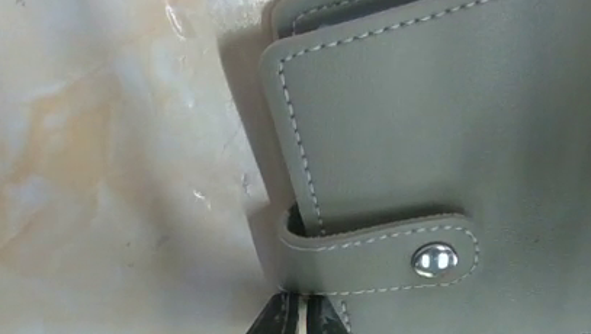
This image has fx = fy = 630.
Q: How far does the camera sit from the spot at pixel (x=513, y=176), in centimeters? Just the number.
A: 14
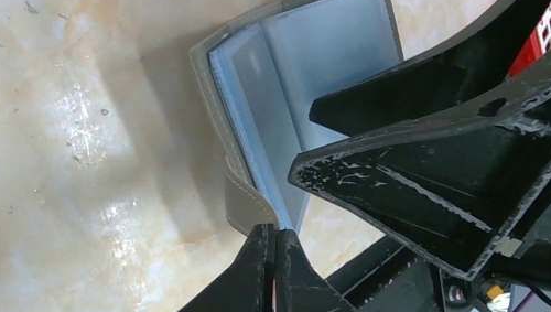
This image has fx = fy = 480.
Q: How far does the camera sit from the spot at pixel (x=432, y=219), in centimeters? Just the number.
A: 18
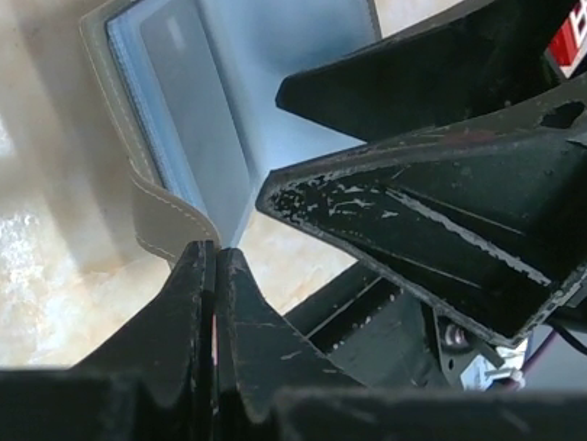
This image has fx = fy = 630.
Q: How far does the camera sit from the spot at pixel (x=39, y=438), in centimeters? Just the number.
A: 3
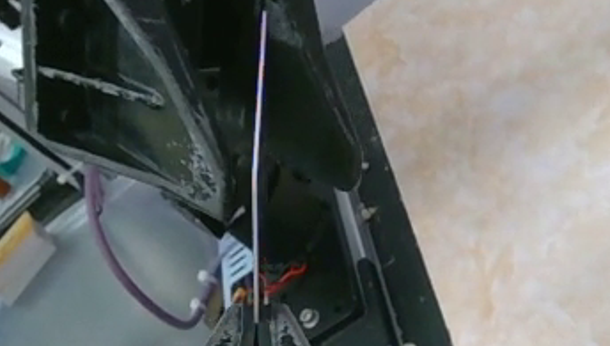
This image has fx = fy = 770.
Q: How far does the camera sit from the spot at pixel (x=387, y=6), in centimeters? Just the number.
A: 72
